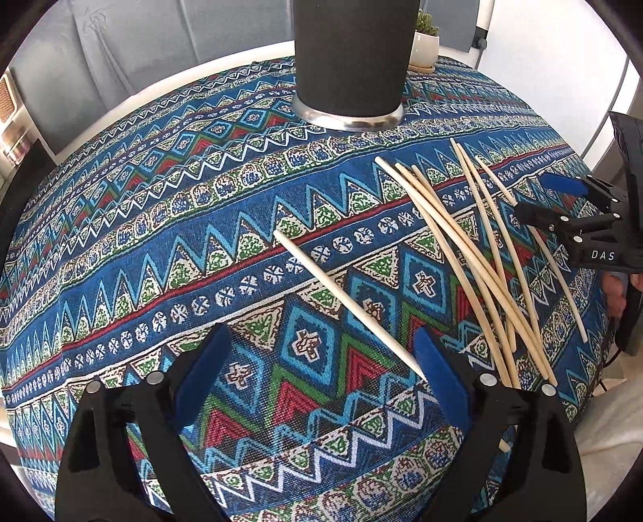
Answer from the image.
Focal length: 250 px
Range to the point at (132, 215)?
roughly 155 mm
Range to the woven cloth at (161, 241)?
roughly 142 mm
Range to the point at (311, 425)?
roughly 97 mm
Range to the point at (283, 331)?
roughly 118 mm
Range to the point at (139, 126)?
roughly 227 mm
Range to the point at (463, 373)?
roughly 69 mm
